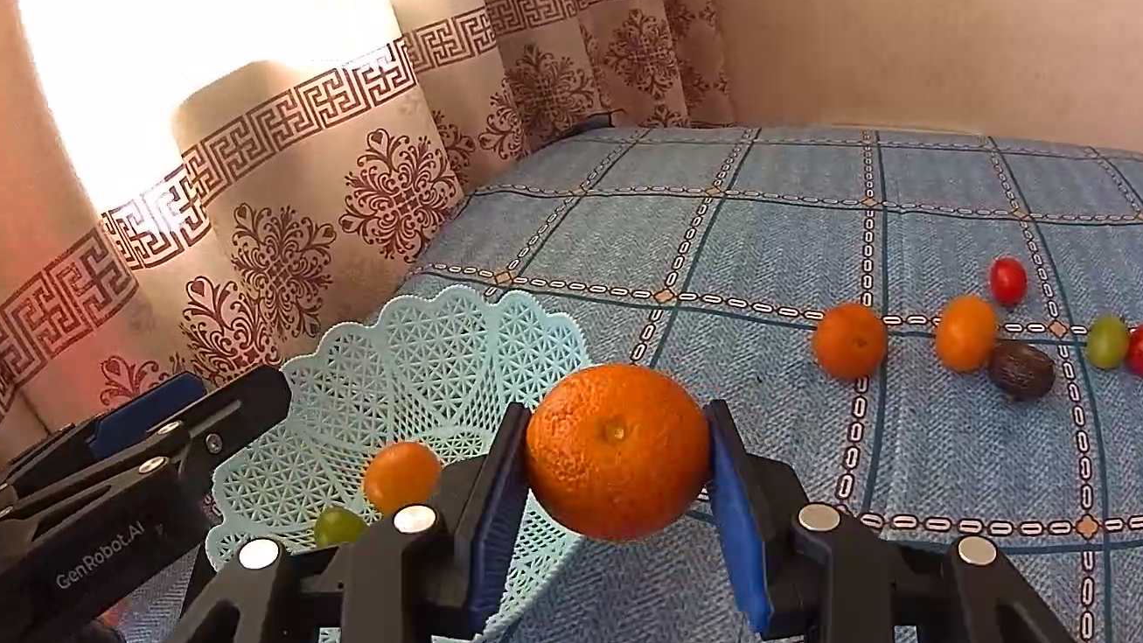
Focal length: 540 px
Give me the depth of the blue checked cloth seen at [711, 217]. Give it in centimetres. 39.5 cm
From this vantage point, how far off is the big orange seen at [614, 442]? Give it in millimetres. 96 mm
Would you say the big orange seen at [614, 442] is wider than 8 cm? no
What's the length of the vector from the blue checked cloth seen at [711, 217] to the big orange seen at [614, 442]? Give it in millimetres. 316 mm
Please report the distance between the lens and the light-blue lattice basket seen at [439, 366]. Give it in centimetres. 29.7 cm
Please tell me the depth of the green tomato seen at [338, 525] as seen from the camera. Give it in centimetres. 21.1 cm
